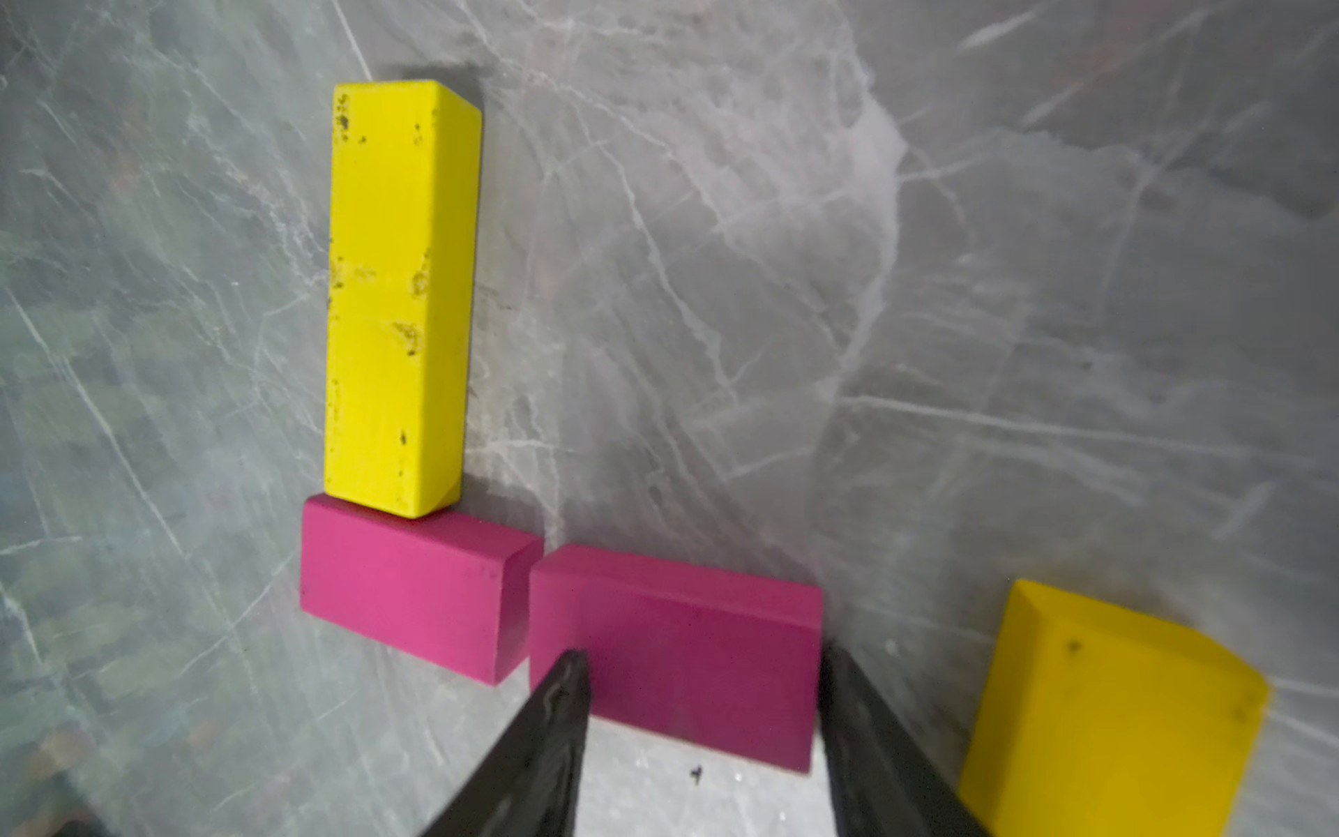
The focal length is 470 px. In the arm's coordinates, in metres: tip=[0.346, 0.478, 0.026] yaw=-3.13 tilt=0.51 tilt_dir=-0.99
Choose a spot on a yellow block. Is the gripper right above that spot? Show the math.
Yellow block: at (406, 129)
Spot straight below the gripper: (688, 677)
Error right in the picture ≈ -0.061 m
Error up in the picture ≈ 0.106 m
Picture right, in the arm's axes = (cos(yaw), sin(yaw)) = (cos(-3.13), sin(-3.13)) = (-1.000, -0.012)
Picture up, in the arm's axes = (-sin(yaw), cos(yaw)) = (0.012, -1.000)
Move = error right * picture right + error up * picture up = -0.061 * (-1.000, -0.012) + 0.106 * (0.012, -1.000) = (0.062, -0.105) m
Goal = tip + move = (0.346, 0.478) + (0.062, -0.105) = (0.408, 0.373) m
Distance to move = sqrt(0.062^2 + (-0.105)^2) = 0.122 m
Lined up (within 0.02 m)? 0.122 >= 0.02, so no
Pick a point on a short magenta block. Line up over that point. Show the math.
Short magenta block: at (699, 643)
Spot straight below the gripper: (688, 677)
Error right in the picture ≈ 0.004 m
Error up in the picture ≈ 0.010 m
Picture right, in the arm's axes = (cos(yaw), sin(yaw)) = (cos(-3.13), sin(-3.13)) = (-1.000, -0.012)
Picture up, in the arm's axes = (-sin(yaw), cos(yaw)) = (0.012, -1.000)
Move = error right * picture right + error up * picture up = 0.004 * (-1.000, -0.012) + 0.010 * (0.012, -1.000) = (-0.004, -0.010) m
Goal = tip + move = (0.346, 0.478) + (-0.004, -0.010) = (0.342, 0.468) m
Distance to move = sqrt((-0.004)^2 + (-0.010)^2) = 0.011 m
Lined up before moving (within 0.02 m)? 0.011 < 0.02, so yes
